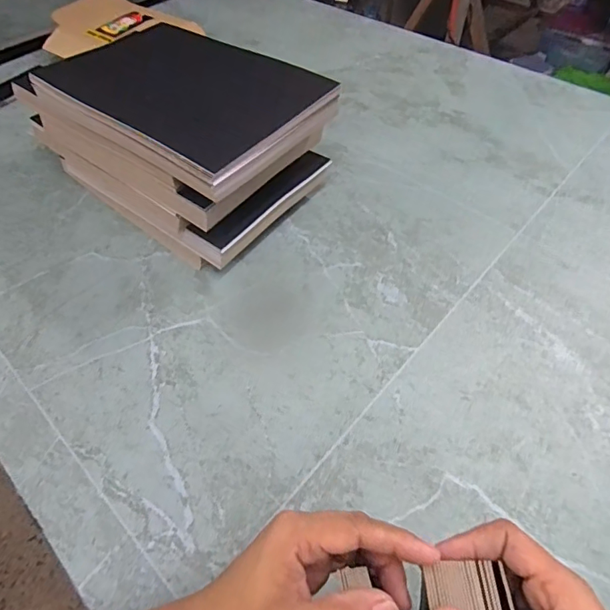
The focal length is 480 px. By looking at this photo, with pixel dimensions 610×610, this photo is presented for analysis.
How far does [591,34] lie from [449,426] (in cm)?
230.2

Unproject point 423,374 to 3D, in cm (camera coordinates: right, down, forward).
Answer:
(14.7, 8.4, 61.8)

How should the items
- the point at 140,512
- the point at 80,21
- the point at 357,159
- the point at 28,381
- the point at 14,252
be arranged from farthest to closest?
the point at 80,21, the point at 357,159, the point at 14,252, the point at 28,381, the point at 140,512

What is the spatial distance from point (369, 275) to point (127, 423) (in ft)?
1.26

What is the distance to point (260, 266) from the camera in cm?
72.2

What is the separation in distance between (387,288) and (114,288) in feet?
1.33

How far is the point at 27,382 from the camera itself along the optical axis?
617mm

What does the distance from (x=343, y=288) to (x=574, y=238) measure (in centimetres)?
37.8

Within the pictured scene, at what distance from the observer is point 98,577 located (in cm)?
49.1

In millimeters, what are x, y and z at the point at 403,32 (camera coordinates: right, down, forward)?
(275, -758, 1269)

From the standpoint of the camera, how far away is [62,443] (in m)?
0.57

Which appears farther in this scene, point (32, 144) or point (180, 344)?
point (32, 144)

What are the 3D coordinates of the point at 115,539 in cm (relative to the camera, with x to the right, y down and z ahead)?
(-19.8, 24.0, 51.1)

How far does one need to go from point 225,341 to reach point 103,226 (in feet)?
1.11

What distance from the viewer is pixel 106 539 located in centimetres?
51.2

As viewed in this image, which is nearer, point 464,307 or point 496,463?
point 496,463

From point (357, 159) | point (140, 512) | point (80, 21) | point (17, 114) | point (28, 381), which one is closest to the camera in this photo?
point (140, 512)

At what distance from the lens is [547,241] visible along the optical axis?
2.485 ft

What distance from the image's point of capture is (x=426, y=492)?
53.7 centimetres

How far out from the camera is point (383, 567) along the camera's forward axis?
0.28m

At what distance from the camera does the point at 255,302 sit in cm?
67.8

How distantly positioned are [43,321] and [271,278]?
0.34m

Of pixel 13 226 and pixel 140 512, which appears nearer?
pixel 140 512
